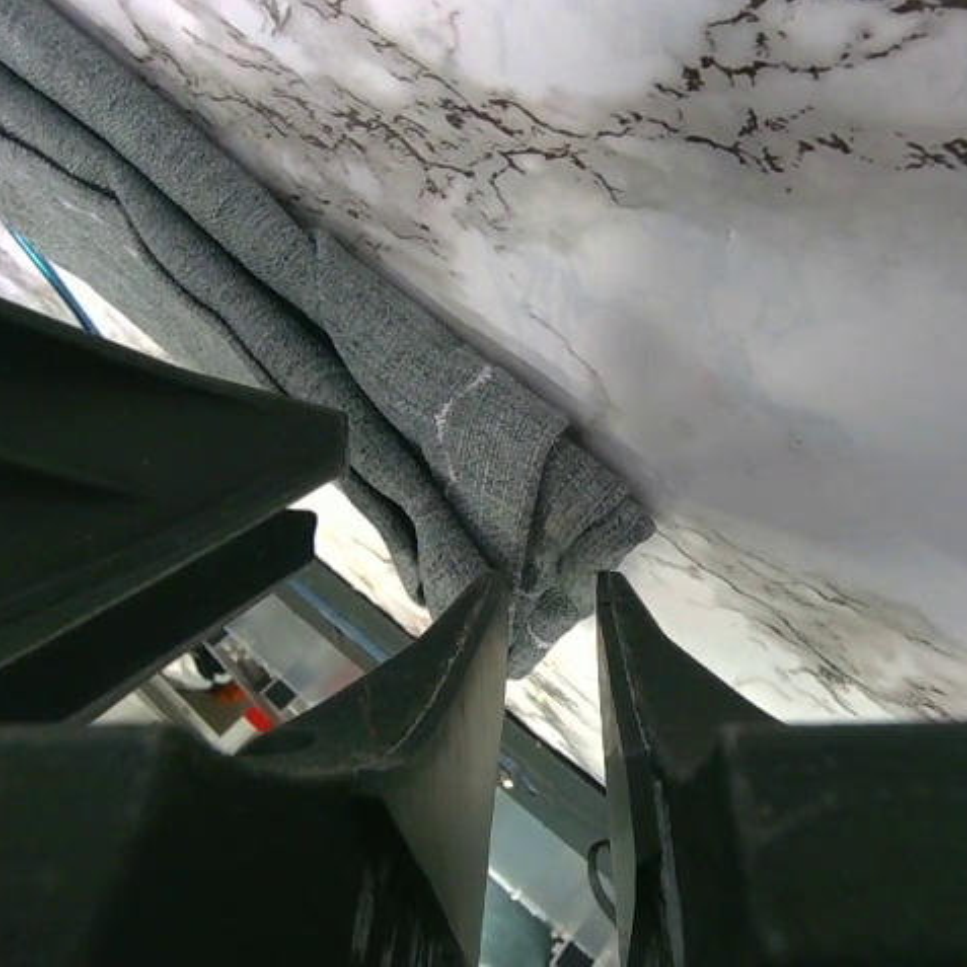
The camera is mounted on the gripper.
sideways alignment to the stitched grey cloth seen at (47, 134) = left by 4.6 inches
fingertips to the stitched grey cloth along approach axis = 3.9 inches
